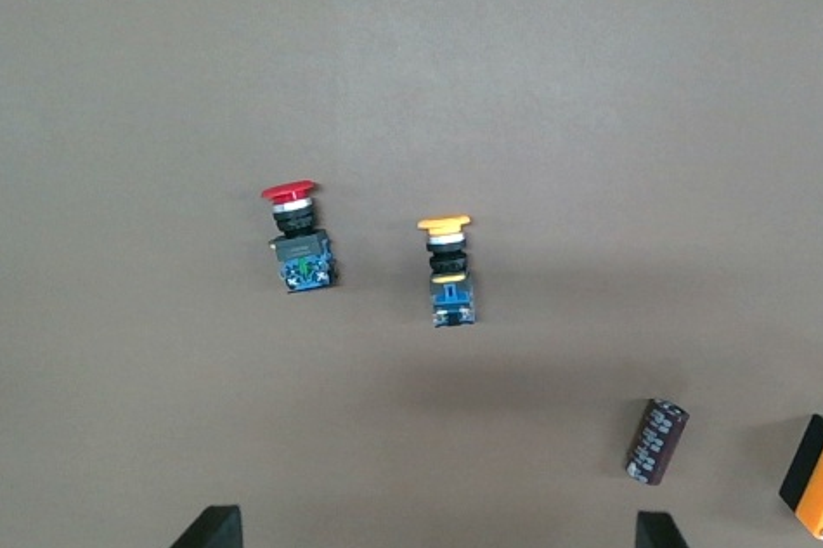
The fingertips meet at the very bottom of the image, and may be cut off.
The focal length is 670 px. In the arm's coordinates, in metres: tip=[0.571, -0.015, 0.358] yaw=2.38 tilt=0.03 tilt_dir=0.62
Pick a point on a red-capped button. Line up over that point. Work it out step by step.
Red-capped button: at (293, 238)
Where the gripper would land: (473, 298)
Offset right in the image: about -0.130 m
Offset up in the image: about 0.045 m
Image right, in the arm's axes = (cos(yaw), sin(yaw)) = (cos(2.38), sin(2.38)) = (-0.724, 0.690)
Image up, in the arm's axes = (-sin(yaw), cos(yaw)) = (-0.690, -0.724)
Move = offset right * image right + offset up * image up = -0.130 * (-0.724, 0.690) + 0.045 * (-0.690, -0.724) = (0.063, -0.122) m
Target = tip + move = (0.571, -0.015) + (0.063, -0.122) = (0.634, -0.137) m
Length of the move = sqrt(0.063^2 + (-0.122)^2) = 0.137 m
Lined up to begin with (within 0.02 m)? 0.137 >= 0.02, so no
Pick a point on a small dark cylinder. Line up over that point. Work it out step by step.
Small dark cylinder: at (659, 439)
Where the gripper would land: (473, 298)
Offset right in the image: about 0.141 m
Offset up in the image: about -0.113 m
Image right, in the arm's axes = (cos(yaw), sin(yaw)) = (cos(2.38), sin(2.38)) = (-0.724, 0.690)
Image up, in the arm's axes = (-sin(yaw), cos(yaw)) = (-0.690, -0.724)
Move = offset right * image right + offset up * image up = 0.141 * (-0.724, 0.690) + (-0.113) * (-0.690, -0.724) = (-0.024, 0.179) m
Target = tip + move = (0.571, -0.015) + (-0.024, 0.179) = (0.547, 0.164) m
Length of the move = sqrt((-0.024)^2 + 0.179^2) = 0.181 m
Lined up to begin with (within 0.02 m)? 0.181 >= 0.02, so no
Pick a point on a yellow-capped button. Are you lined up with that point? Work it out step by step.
Yellow-capped button: at (446, 271)
Where the gripper would land: (473, 298)
Offset right in the image: about -0.019 m
Offset up in the image: about 0.019 m
Image right, in the arm's axes = (cos(yaw), sin(yaw)) = (cos(2.38), sin(2.38)) = (-0.724, 0.690)
Image up, in the arm's axes = (-sin(yaw), cos(yaw)) = (-0.690, -0.724)
Move = offset right * image right + offset up * image up = -0.019 * (-0.724, 0.690) + 0.019 * (-0.690, -0.724) = (0.001, -0.027) m
Target = tip + move = (0.571, -0.015) + (0.001, -0.027) = (0.572, -0.042) m
Length of the move = sqrt(0.001^2 + (-0.027)^2) = 0.027 m
Lined up (within 0.02 m)? 0.027 >= 0.02, so no
